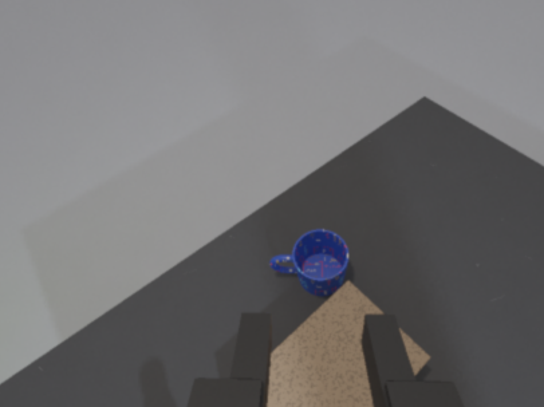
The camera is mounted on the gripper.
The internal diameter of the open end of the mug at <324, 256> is 3 inches.
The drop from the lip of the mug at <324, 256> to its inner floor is 3 inches.
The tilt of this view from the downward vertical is 35 deg.
